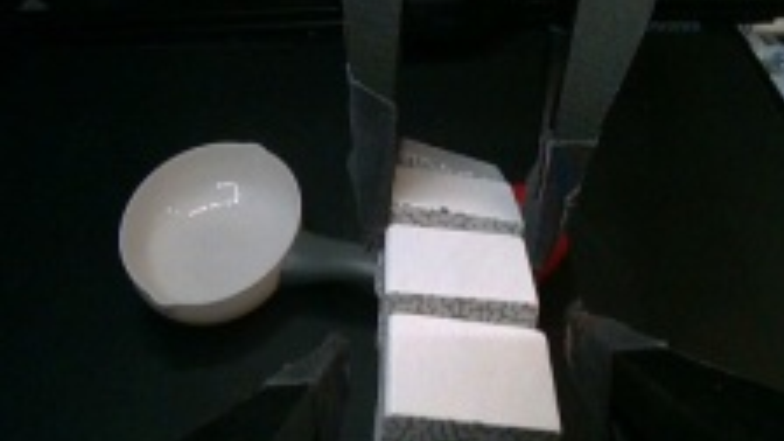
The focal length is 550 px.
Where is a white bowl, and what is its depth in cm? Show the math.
Location: (208, 239)
Edge pixels: (210, 145), (210, 323)
Size in pixels = 323 − 145 = 178 px
Physical size ≈ 11.4 cm
Distance = focal length × physical size / size in pixels = 550 × 11.4 / 178 = 35.2 cm
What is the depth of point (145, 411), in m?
0.32
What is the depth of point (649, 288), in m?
0.37
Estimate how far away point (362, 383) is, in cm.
32.8
